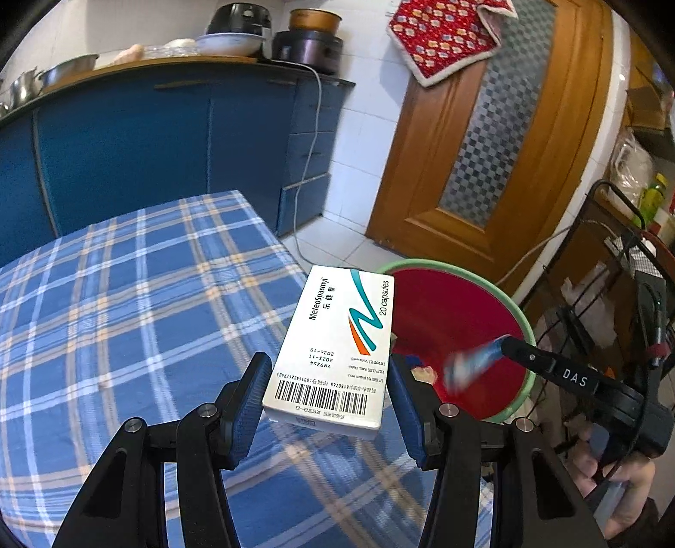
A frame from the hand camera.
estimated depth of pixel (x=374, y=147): 47.1 inches
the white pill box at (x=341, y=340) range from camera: 4.7 inches
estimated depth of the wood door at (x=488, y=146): 35.8 inches
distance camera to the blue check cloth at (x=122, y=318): 6.9 inches
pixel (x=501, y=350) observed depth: 7.9 inches
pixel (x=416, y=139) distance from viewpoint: 40.0 inches
